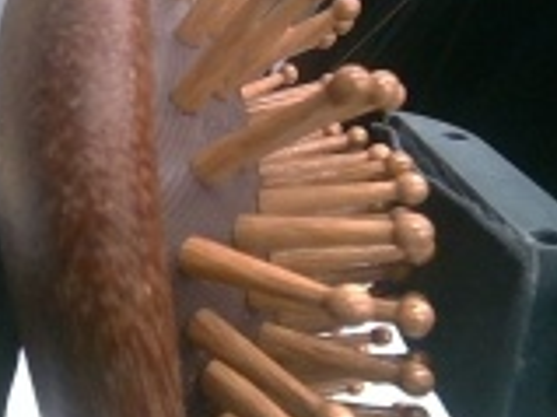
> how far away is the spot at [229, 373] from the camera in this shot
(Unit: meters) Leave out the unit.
0.088
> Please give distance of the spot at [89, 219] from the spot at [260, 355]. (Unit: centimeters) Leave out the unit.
3.1
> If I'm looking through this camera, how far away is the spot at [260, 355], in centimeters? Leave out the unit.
8.9
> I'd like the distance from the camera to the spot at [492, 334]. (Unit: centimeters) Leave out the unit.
8.9
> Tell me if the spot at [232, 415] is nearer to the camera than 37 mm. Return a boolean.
False
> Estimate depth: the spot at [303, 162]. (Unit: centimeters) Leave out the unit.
10.3
